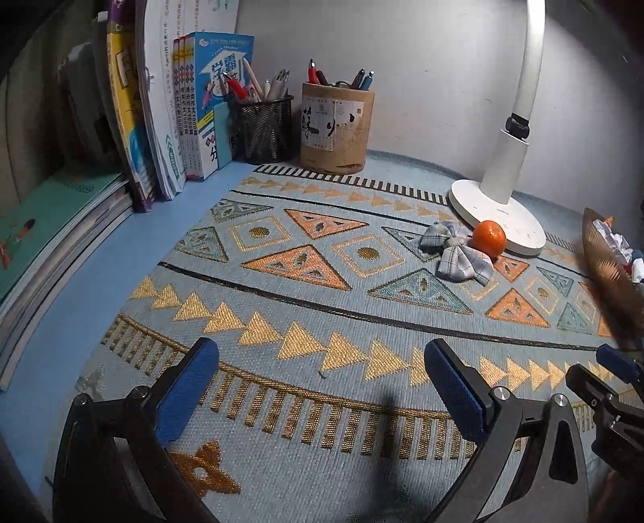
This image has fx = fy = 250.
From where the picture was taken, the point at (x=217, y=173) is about 12.5 in away.
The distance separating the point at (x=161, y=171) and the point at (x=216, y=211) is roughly 3.7 in.
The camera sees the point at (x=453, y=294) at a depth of 7.0 in.
